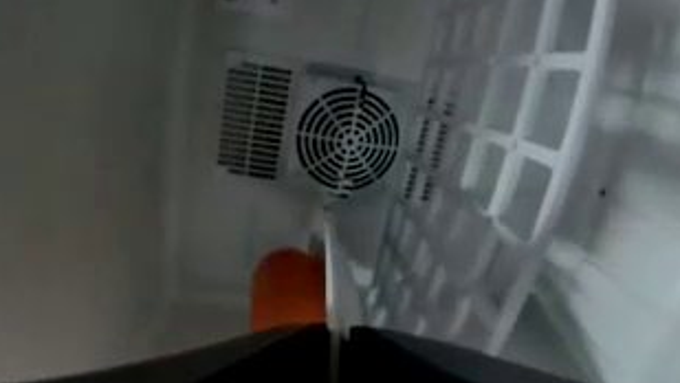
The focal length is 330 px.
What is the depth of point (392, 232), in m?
0.243
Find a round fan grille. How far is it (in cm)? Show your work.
Pixel: (348, 130)
Endpoints: (311, 174), (384, 101)
Apparent size = √((384 − 311)² + (174 − 101)²) = 103 px
True size ≈ 7.7 cm
Distance = focal length × true size ÷ apparent size = 330 × 7.7 ÷ 103 = 24.7 cm
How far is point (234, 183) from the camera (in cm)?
25.0
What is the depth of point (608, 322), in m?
0.217
